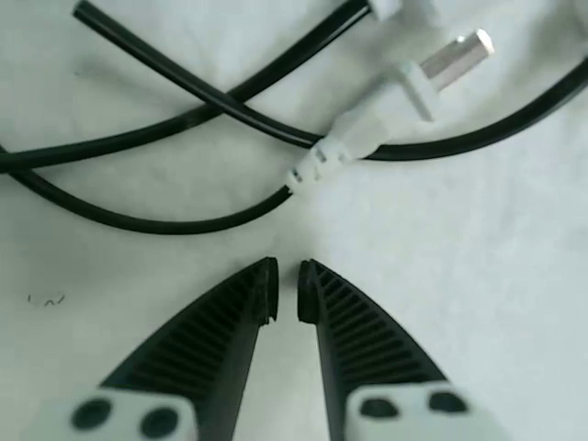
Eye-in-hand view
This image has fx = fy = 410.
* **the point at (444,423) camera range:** 6.8 centimetres
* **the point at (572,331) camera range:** 12.9 centimetres
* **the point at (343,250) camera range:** 11.9 centimetres
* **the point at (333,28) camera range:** 9.3 centimetres
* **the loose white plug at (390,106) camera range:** 8.7 centimetres
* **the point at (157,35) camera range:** 10.1 centimetres
